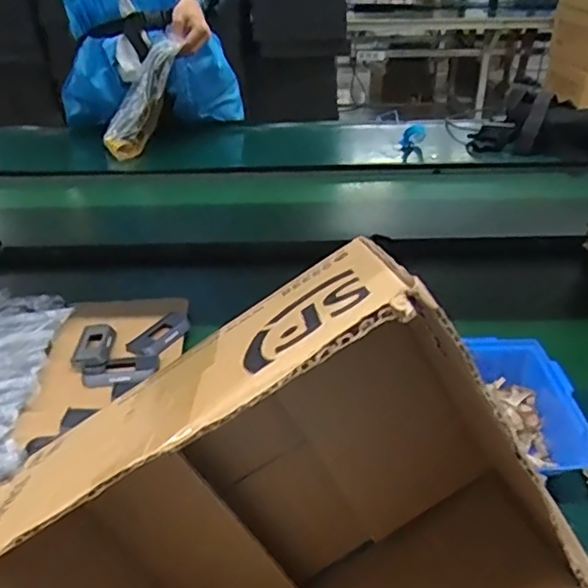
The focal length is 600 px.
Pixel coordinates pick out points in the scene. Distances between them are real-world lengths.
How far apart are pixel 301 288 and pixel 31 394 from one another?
0.415 meters

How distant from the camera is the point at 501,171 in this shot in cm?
111.8

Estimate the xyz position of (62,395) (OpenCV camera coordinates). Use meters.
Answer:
(-0.222, 0.097, 0.580)

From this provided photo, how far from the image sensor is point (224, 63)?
1375mm

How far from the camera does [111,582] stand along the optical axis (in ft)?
0.958

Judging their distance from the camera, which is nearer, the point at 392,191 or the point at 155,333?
the point at 155,333

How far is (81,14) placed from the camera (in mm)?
1298

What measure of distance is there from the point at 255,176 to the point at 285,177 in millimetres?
59

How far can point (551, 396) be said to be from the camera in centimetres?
52.7

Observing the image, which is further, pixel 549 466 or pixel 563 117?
pixel 563 117

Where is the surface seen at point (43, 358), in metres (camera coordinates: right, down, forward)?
(-0.257, 0.066, 0.618)

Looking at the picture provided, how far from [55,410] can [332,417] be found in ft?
1.187

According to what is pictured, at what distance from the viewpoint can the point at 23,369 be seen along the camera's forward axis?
0.600 meters

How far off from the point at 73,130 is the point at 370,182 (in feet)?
2.364

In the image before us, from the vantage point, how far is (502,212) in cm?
104.2

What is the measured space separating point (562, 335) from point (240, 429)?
476 millimetres

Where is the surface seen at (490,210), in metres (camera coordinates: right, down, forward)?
(0.342, -0.146, 1.055)

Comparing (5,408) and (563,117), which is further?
(563,117)

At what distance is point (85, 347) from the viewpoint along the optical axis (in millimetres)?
629

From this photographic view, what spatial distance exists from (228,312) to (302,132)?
2.693 ft

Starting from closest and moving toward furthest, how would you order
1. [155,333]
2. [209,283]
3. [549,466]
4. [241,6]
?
[549,466]
[155,333]
[209,283]
[241,6]

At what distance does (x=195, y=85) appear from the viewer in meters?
1.331

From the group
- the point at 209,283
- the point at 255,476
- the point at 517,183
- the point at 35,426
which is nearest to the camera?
the point at 255,476
